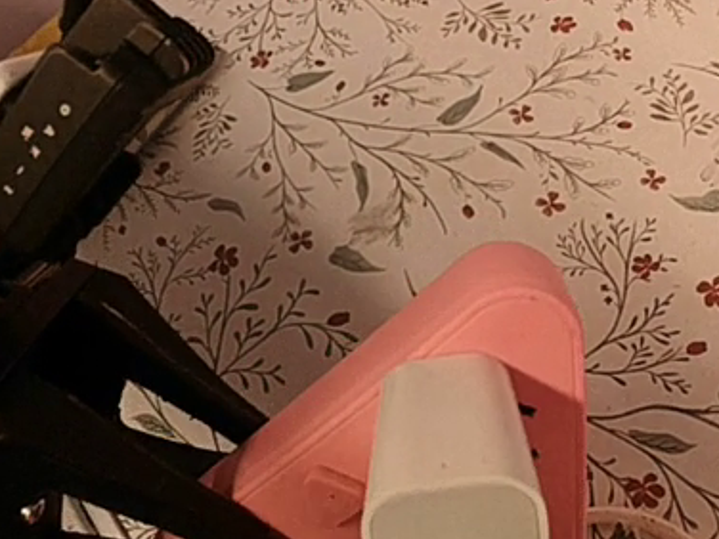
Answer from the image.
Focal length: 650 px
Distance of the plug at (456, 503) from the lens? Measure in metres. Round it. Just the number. 0.09
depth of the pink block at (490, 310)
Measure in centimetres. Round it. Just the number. 12
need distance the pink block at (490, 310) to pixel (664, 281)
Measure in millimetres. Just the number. 192
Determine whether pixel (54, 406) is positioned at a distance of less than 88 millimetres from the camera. No
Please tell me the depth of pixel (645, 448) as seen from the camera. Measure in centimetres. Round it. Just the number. 24
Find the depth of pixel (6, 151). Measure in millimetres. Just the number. 107
